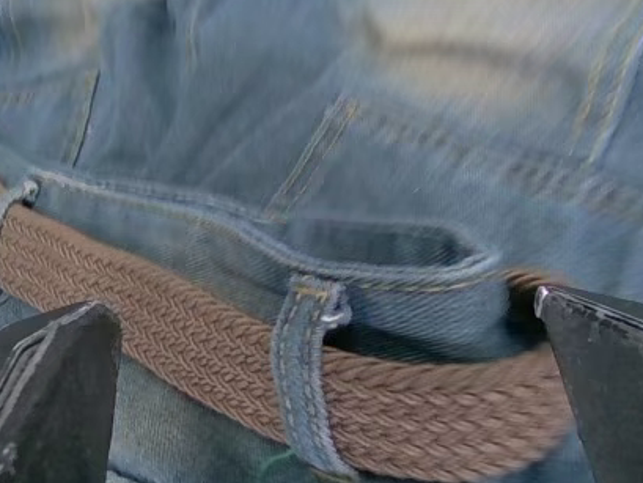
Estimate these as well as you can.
### Which of these two is further from the camera: point (186, 414), point (80, 310)? Answer in JSON.
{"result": "point (186, 414)"}

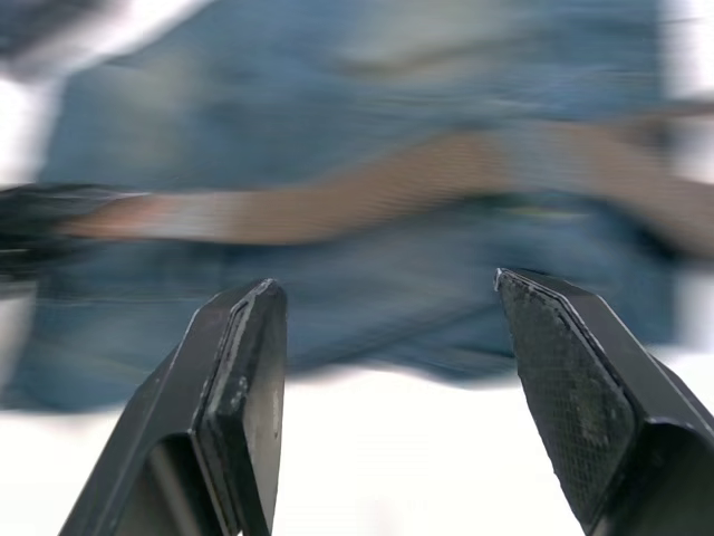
### Which of these two is further from the camera: point (231, 366), point (669, 78)? Answer in JSON.
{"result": "point (669, 78)"}

